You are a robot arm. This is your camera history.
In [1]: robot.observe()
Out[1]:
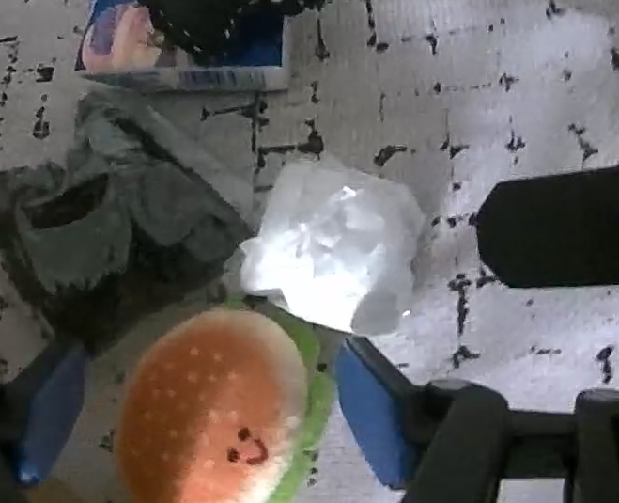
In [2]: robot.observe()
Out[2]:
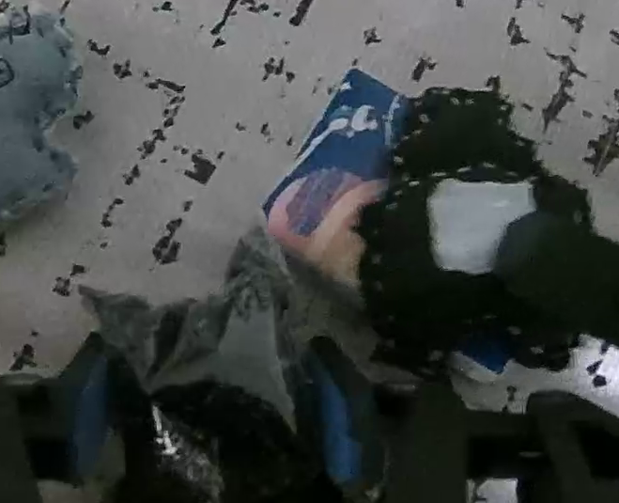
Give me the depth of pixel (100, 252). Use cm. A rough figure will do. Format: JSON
{"result_cm": 18}
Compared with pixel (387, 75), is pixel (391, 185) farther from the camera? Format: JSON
{"result": false}
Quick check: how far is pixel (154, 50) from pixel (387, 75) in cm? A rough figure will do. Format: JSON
{"result_cm": 7}
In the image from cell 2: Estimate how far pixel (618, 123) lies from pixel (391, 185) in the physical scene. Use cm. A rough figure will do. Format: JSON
{"result_cm": 9}
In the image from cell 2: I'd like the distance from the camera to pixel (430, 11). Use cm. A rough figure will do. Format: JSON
{"result_cm": 21}
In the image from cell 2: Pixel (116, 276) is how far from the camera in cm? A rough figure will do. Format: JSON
{"result_cm": 18}
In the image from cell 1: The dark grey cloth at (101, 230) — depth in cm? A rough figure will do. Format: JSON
{"result_cm": 19}
